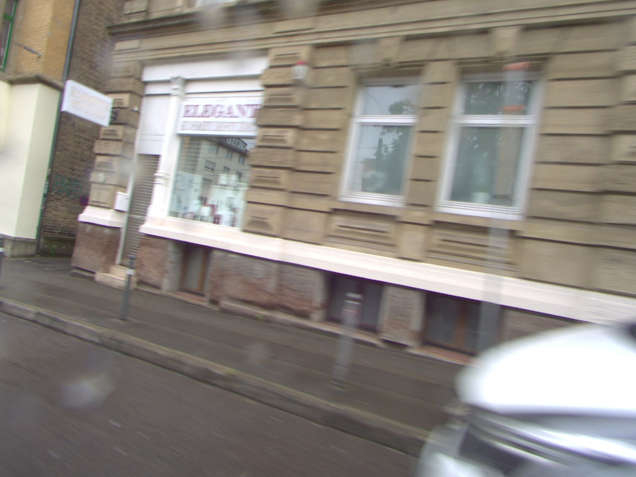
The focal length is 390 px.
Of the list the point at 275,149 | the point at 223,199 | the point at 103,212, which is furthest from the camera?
the point at 103,212

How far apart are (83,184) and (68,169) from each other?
60 cm

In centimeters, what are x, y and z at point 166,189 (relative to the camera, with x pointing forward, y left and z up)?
(832, 319, 98)

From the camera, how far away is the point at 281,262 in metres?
6.61

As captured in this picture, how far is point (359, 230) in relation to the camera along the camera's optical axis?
6.17m

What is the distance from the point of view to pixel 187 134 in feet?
26.8

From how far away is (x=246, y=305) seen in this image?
677 centimetres

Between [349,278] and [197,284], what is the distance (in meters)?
3.36

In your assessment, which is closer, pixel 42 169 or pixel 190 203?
pixel 190 203

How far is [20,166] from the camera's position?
34.8 ft

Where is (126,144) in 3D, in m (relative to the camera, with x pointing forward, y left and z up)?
(8.72, 4.23, 1.99)

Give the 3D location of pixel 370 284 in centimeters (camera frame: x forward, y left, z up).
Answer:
(636, -85, -73)

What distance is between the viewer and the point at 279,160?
6.73m

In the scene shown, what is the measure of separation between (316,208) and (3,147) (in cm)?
1015

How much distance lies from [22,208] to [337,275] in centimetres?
927

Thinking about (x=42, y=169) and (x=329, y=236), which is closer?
(x=329, y=236)

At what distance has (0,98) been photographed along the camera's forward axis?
36.0ft

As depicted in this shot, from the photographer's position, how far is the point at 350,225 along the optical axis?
621cm

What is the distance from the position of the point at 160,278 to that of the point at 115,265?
168cm

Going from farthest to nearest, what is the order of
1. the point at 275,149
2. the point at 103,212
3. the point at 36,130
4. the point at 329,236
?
the point at 36,130 > the point at 103,212 > the point at 275,149 > the point at 329,236

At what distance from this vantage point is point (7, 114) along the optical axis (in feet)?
36.6

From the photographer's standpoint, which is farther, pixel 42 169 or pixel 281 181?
pixel 42 169

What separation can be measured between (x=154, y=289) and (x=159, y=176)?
2.23 meters
